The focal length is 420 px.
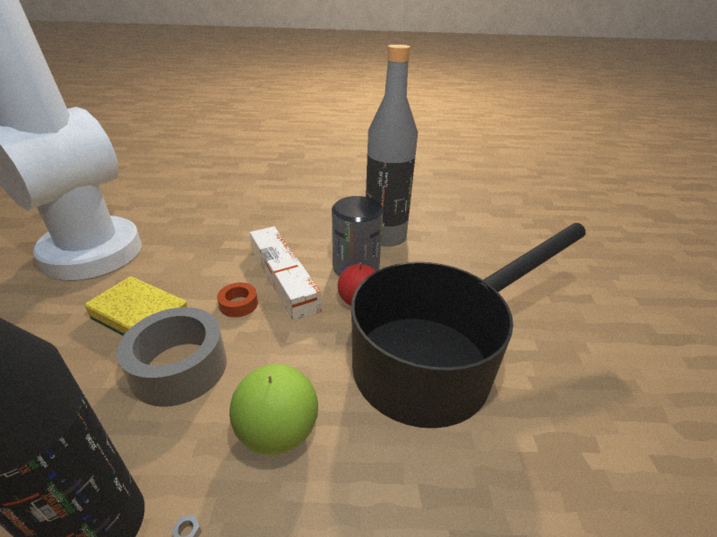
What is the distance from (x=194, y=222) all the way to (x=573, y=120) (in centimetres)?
121.6

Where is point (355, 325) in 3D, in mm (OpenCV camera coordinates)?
(-3, 58, 423)

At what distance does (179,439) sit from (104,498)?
0.377 feet

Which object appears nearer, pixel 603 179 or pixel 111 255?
pixel 111 255

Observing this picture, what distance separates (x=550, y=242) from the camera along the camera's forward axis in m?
0.52

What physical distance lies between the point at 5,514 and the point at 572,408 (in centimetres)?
49.6

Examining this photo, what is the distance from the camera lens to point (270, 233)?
668 mm

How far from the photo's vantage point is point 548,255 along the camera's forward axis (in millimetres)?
511

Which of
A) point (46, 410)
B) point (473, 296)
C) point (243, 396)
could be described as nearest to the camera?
point (46, 410)

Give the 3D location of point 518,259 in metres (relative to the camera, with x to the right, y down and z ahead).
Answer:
(0.194, -0.010, 0.503)

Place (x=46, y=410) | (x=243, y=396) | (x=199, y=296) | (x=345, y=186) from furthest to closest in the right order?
(x=345, y=186), (x=199, y=296), (x=243, y=396), (x=46, y=410)

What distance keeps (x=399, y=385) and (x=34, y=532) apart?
29.1 centimetres

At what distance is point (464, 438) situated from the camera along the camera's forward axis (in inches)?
16.74

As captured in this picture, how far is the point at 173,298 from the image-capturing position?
551 mm

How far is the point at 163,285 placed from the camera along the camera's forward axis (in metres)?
0.61

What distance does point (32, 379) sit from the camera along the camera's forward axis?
0.770 ft

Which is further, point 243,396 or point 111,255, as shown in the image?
point 111,255

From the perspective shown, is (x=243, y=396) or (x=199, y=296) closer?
(x=243, y=396)

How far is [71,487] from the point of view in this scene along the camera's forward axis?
0.893ft

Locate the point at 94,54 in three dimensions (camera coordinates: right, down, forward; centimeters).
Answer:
(-131.6, -107.0, 206.9)

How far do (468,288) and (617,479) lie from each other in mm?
236

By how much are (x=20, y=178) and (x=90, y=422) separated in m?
0.40

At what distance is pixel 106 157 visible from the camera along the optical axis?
1.912 ft
